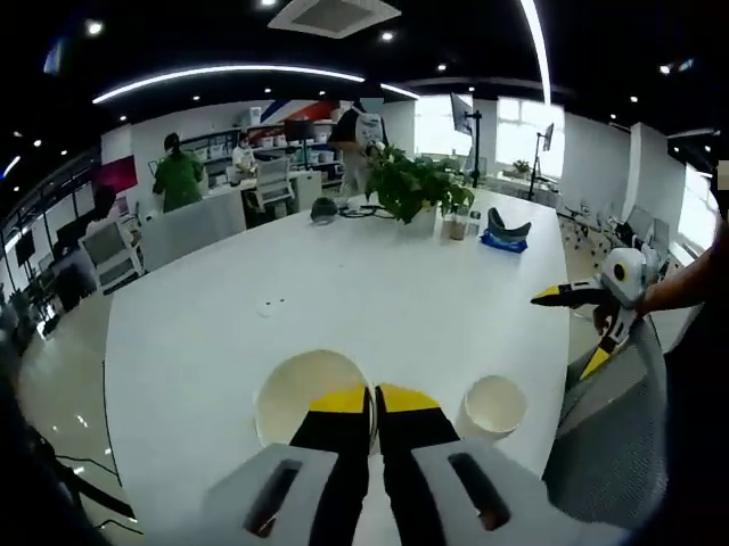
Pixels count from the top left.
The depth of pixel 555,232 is 939 mm.
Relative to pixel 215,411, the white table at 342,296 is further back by 274 mm.
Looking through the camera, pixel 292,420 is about 114 mm away.
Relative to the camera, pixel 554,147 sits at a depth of 3503 mm.
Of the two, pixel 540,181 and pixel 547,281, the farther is pixel 540,181.
